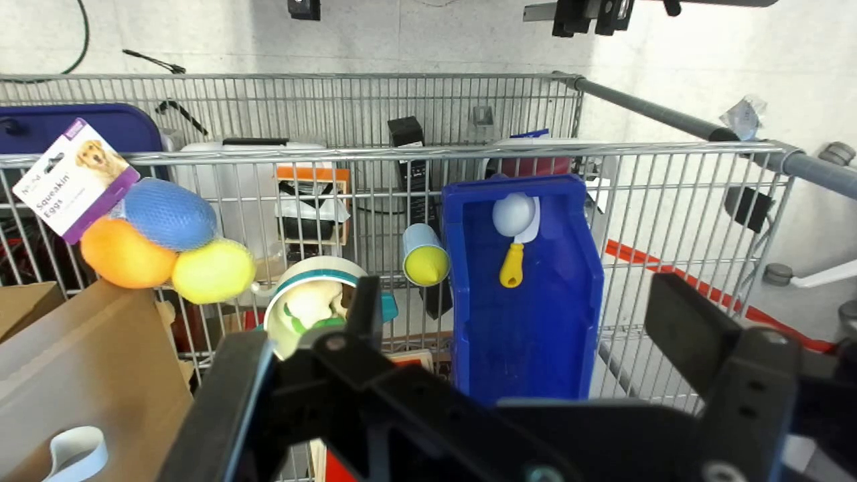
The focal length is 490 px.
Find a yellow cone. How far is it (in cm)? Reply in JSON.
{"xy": [426, 260], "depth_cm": 48.9}
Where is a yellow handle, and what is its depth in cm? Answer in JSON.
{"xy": [511, 267], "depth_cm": 56.2}
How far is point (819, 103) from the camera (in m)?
1.326
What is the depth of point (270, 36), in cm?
109.2
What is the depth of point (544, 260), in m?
0.558
